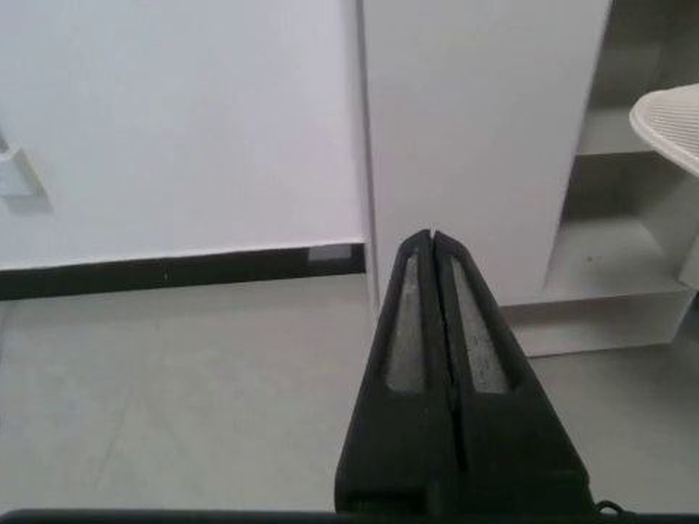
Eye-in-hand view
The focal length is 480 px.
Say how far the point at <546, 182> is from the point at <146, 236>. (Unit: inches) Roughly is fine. 24 in
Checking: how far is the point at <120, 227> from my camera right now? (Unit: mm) 762 mm
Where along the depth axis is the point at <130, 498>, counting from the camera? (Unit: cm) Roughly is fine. 57 cm
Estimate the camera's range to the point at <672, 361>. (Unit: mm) 647 mm
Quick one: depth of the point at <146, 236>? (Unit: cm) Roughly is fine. 77 cm
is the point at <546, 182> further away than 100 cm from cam no
